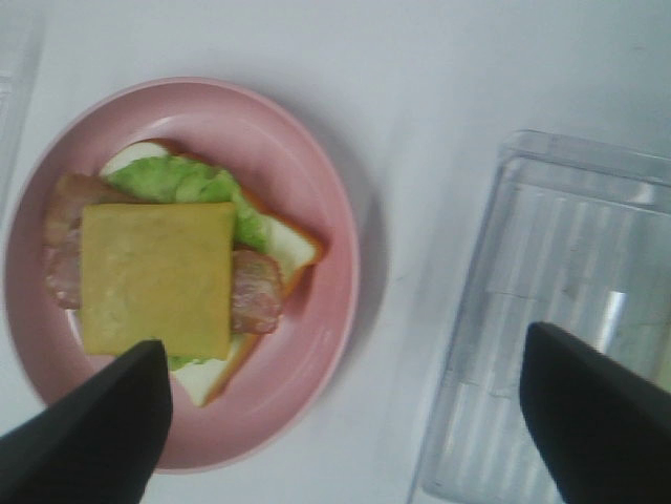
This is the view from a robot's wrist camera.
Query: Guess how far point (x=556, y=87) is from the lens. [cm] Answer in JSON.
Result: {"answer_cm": 27.0}
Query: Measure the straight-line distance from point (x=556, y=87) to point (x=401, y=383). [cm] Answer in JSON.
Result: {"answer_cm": 17.4}
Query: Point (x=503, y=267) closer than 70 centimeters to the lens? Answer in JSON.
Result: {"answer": true}
